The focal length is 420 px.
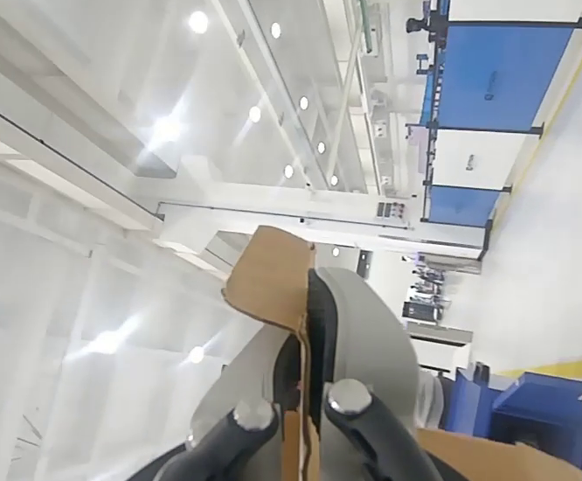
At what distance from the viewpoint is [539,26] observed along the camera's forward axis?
3.287 m

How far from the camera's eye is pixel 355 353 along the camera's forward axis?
0.331ft

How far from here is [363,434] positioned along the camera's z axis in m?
0.080

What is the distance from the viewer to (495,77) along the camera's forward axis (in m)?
3.843

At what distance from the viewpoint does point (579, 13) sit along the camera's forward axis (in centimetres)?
309.2

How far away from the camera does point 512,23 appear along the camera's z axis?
332.6 cm

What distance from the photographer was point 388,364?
10.0cm

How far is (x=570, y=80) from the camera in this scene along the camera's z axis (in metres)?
3.686

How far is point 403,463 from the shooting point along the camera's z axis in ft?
0.239
